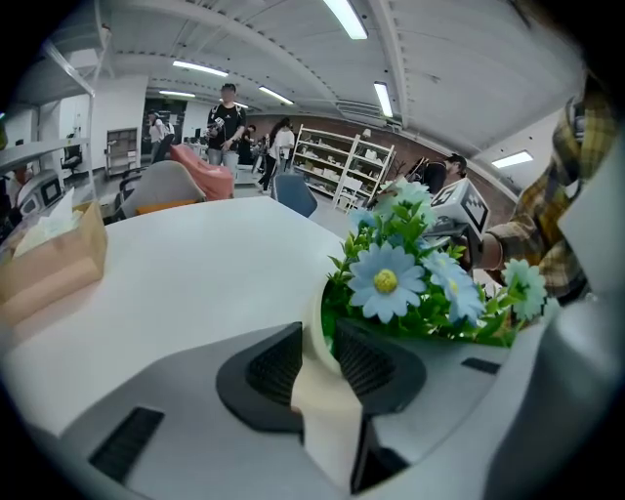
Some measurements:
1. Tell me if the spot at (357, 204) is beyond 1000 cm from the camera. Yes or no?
No.
